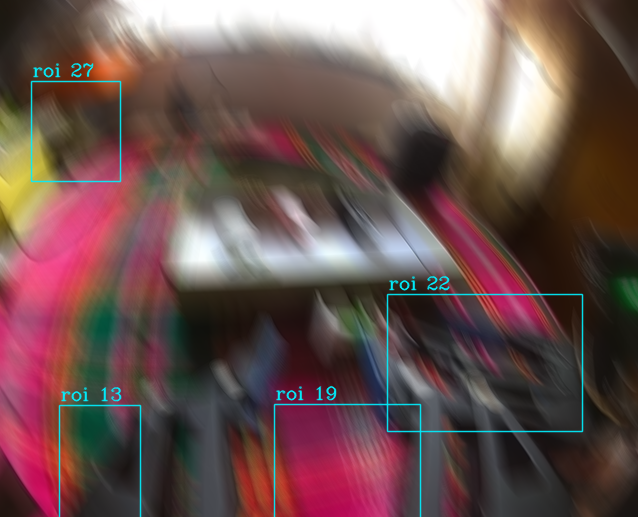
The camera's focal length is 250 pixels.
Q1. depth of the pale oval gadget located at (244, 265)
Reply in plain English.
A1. It's about 16.1 cm away.

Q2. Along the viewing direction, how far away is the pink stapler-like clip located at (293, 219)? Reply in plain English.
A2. I'd say 22.1 cm.

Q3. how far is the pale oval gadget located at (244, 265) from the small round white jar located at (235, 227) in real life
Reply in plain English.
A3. About 5.3 cm, straight-line.

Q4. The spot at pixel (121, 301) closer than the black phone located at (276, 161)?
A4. yep

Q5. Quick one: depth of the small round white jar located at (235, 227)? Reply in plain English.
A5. 19.7 cm from the camera.

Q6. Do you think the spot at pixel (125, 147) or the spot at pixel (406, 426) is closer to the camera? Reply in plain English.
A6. The spot at pixel (406, 426) is nearer.

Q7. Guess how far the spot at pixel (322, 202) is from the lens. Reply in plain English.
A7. Around 24.9 cm.

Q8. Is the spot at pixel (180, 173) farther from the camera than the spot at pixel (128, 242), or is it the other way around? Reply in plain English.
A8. The spot at pixel (180, 173) sits farther back.

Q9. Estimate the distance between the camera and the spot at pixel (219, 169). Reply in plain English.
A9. Roughly 30.0 cm.

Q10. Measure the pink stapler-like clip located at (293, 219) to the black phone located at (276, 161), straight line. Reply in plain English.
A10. Around 16.1 cm, point to point.

